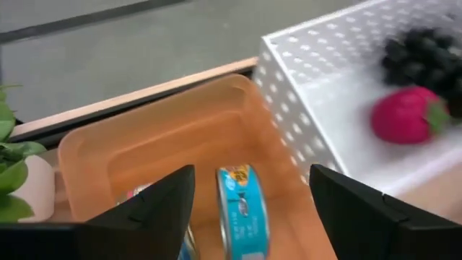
[request] Does the end effector need a leftward or rightward shift to align with the orange tray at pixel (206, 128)?
A. right B. left
[reply] B
[request] How far are the gripper fingertips from the blue can at pixel (241, 198)?
A. 3.0 inches B. 5.5 inches
[reply] A
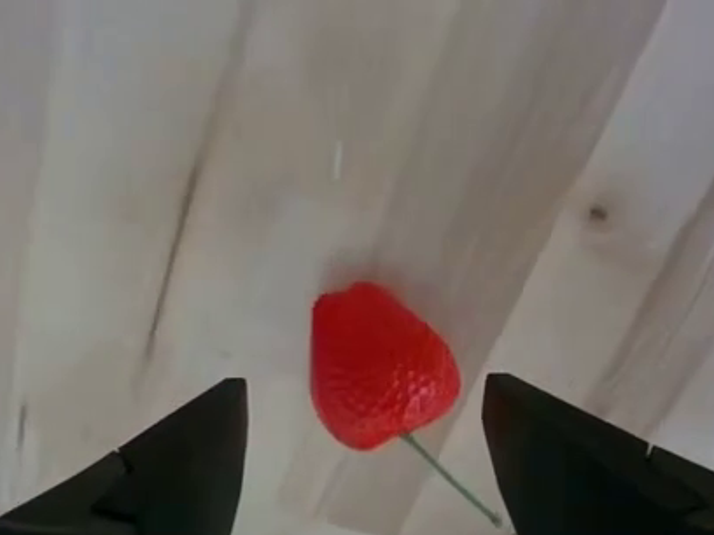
[request] How far are the gripper fingertips from the red strawberry?
A. 0.6 inches B. 1.0 inches
[reply] B
